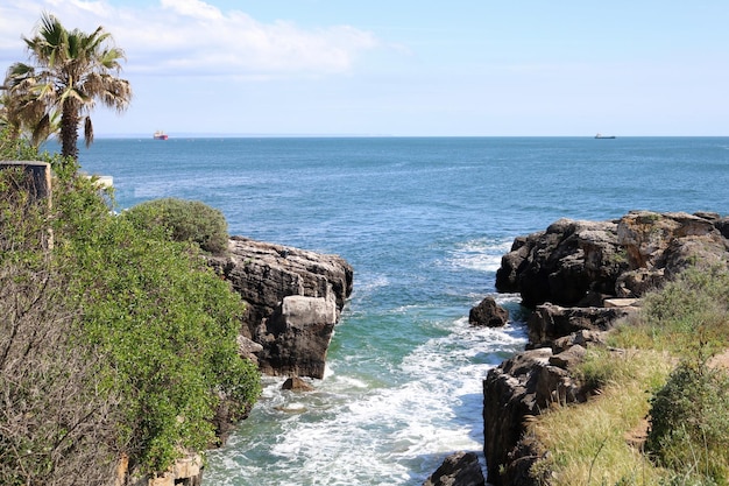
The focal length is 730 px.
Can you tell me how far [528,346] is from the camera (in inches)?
1100

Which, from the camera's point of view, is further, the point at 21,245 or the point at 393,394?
the point at 393,394

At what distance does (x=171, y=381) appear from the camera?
14.0 m

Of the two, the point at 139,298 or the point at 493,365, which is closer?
the point at 139,298

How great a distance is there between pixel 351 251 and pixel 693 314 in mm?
36680

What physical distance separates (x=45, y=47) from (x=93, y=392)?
17506mm

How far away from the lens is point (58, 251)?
14398 millimetres

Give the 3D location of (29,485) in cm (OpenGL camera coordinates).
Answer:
(-451, -326, -980)

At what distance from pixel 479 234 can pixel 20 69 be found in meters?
43.5

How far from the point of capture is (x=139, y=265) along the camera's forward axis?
55.0ft

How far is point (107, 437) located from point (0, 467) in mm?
1971

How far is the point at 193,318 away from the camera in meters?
16.0

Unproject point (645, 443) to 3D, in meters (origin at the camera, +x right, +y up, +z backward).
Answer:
(4.58, -3.26, -11.86)

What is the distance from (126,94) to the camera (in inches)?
1042

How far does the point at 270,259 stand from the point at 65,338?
19767 mm

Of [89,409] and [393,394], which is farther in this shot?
[393,394]

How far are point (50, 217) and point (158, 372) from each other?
457cm

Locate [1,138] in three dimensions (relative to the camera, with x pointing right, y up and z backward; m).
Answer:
(-9.20, 2.66, -18.48)

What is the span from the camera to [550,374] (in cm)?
1589

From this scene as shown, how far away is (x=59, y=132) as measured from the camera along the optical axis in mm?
26328

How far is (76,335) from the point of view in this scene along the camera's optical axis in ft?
40.7

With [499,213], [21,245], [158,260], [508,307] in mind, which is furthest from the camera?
[499,213]

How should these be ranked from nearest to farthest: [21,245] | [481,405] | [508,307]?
1. [21,245]
2. [481,405]
3. [508,307]
